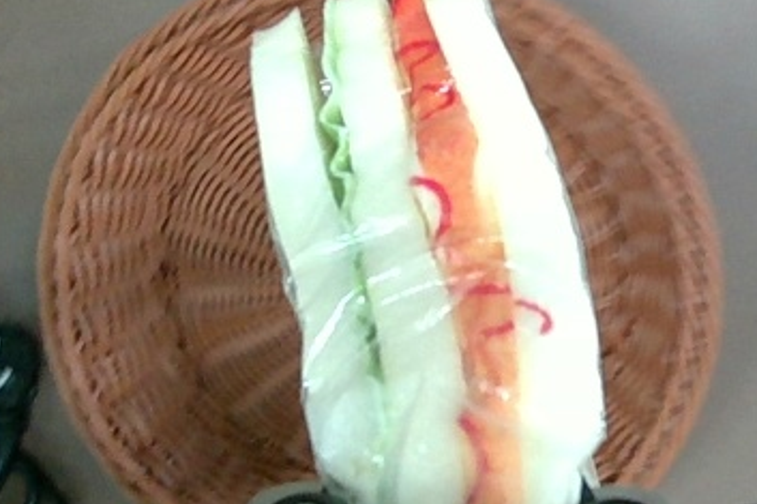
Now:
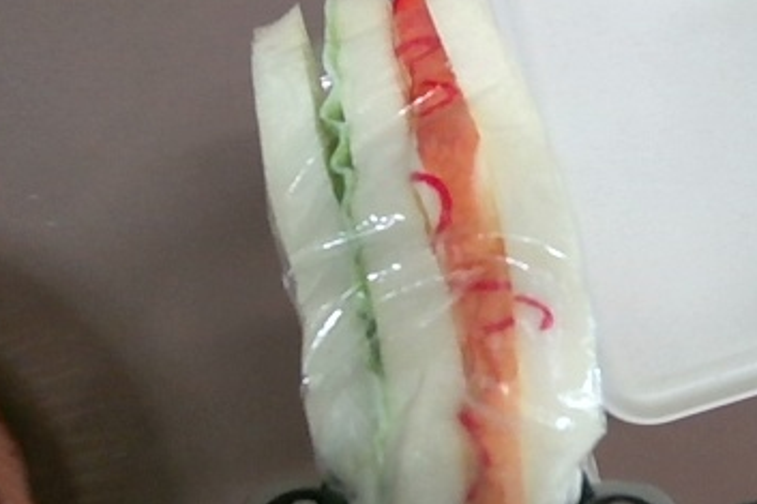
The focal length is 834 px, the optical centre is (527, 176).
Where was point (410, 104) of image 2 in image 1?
moved
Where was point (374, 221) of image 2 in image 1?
moved
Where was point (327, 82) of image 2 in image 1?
moved
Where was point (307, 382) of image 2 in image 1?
moved
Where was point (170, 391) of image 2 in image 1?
out of view
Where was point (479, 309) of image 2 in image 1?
moved
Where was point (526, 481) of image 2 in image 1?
moved
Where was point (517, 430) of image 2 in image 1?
moved
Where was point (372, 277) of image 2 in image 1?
moved
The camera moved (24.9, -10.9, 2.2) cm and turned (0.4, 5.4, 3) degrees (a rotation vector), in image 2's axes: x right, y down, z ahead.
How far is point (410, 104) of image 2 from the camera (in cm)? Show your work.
Same point in image 1: it moved, so can't triangulate
Depth ~ 15.3 cm
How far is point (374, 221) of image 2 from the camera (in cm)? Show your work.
Same point in image 1: it moved, so can't triangulate
Depth ~ 14.5 cm
